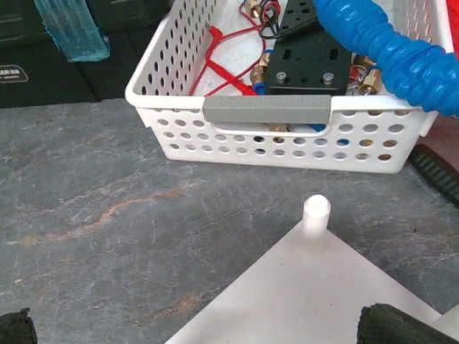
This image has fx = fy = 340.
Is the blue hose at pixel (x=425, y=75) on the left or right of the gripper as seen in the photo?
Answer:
right
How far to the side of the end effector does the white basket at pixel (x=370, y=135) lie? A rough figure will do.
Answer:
right by 12 cm
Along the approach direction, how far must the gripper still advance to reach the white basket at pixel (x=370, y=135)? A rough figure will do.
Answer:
15 cm
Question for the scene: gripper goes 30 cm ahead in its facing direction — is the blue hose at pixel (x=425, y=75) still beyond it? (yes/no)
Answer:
no
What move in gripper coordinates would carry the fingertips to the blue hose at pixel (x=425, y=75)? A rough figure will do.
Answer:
right by 12 cm; up by 6 cm; forward by 11 cm
